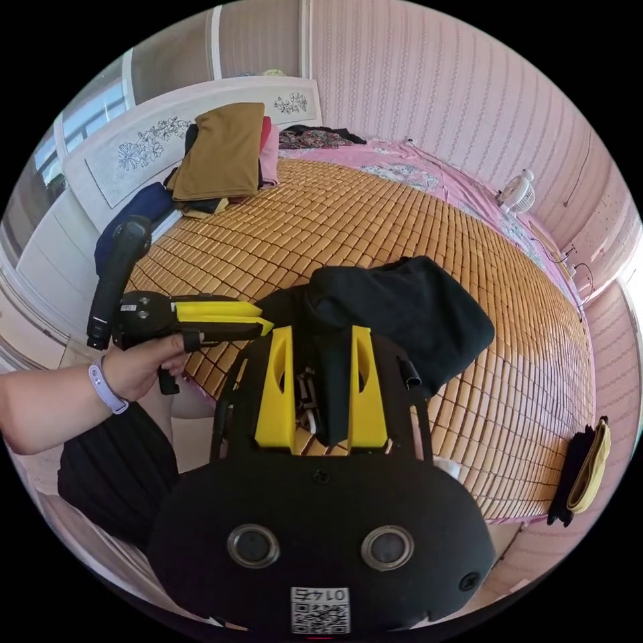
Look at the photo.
the spot at (292, 278) z distance from camera - 29.7 centimeters
measured depth of the spot at (360, 257) - 32.7 centimeters
viewer distance to the spot at (263, 236) - 34.3 centimeters
depth of the spot at (268, 212) - 39.4 centimeters
the spot at (431, 397) depth value - 21.2 centimeters
depth of the spot at (415, 188) - 51.0 centimeters
